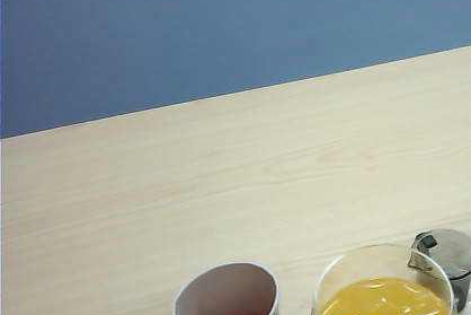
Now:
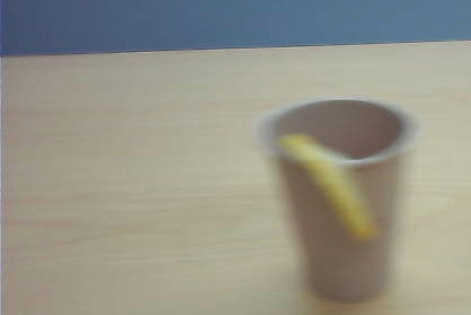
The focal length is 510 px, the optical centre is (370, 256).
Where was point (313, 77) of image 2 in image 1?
[192, 150]
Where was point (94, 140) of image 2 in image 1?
[16, 266]
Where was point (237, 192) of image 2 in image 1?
[153, 303]
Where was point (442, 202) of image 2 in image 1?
[312, 284]
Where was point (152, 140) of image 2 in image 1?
[68, 257]
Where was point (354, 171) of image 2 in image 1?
out of view
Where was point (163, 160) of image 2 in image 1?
[84, 279]
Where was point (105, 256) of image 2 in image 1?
out of view
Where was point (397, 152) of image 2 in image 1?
out of view
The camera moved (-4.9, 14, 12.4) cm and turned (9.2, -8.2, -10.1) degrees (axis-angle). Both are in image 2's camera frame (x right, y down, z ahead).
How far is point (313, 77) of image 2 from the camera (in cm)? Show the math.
Match in image 1: (192, 150)
Lens distortion: small
With the camera's turn undone = (192, 150) rotated by (-9.2, 8.2, 10.1) degrees = (286, 214)
Parallax in y = 214 - 77 = 137 px
Pixels from centre = 214 - 256 = -42 px
Depth = (focal length * move down - pixels from centre * move ahead) / parallax = (510 * 14 - (-42) * 12.4) / 137 = (7140 - (-520.8)) / 137 = 7660.8 / 137 = 55.9 cm
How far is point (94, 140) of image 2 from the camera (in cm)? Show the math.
Match in image 1: (16, 266)
Lens distortion: small
With the camera's turn undone = (16, 266) rotated by (-9.2, 8.2, 10.1) degrees = (109, 292)
Parallax in y = 292 - 140 = 152 px
Pixels from centre = 292 - 256 = 36 px
Depth = (focal length * move down - pixels from centre * move ahead) / parallax = (510 * 14 - 36 * 12.4) / 152 = (7140 - 446.4) / 152 = 6693.6 / 152 = 44.0 cm
